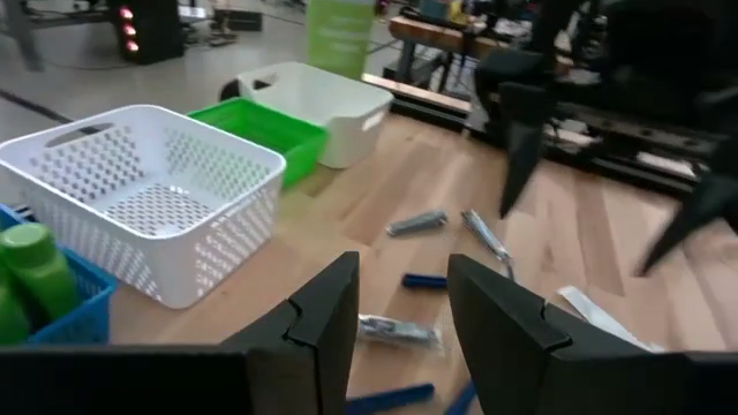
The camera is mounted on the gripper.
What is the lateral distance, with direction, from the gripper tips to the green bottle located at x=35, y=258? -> The horizontal offset in the image from the tool tip to the green bottle located at x=35, y=258 is 20.0cm left.
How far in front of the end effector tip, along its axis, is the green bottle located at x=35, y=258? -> Looking down the gripper's axis, the fingertips are behind the green bottle located at x=35, y=258 by 8.9cm.
